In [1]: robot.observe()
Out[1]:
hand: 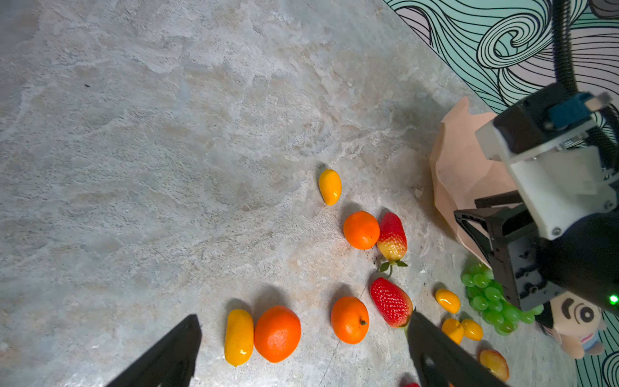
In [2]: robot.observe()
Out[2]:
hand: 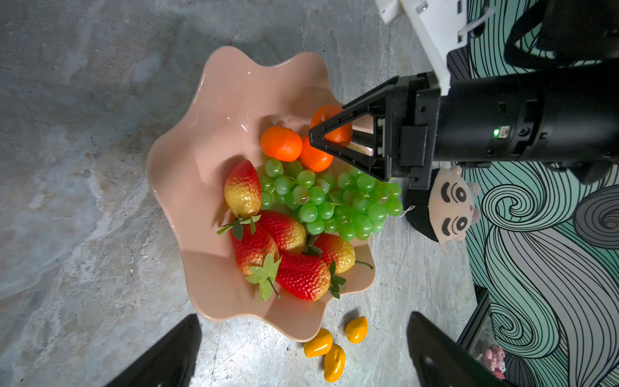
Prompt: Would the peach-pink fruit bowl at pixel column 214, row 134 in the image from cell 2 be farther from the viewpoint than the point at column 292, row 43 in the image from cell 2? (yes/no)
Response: no

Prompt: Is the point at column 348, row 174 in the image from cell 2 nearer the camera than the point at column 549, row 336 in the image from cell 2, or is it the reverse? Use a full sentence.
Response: Between the point at column 348, row 174 in the image from cell 2 and the point at column 549, row 336 in the image from cell 2, the lens is nearest to the point at column 348, row 174 in the image from cell 2.

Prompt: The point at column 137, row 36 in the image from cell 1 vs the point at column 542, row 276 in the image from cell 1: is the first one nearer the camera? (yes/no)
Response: no

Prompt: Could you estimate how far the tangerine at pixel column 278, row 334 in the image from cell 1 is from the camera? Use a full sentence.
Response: The distance between the lens and the tangerine at pixel column 278, row 334 in the image from cell 1 is 7.3 inches.

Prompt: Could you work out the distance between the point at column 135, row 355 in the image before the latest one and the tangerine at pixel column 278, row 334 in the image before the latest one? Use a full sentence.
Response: A straight line from the point at column 135, row 355 in the image before the latest one to the tangerine at pixel column 278, row 334 in the image before the latest one would be 4.2 inches long.

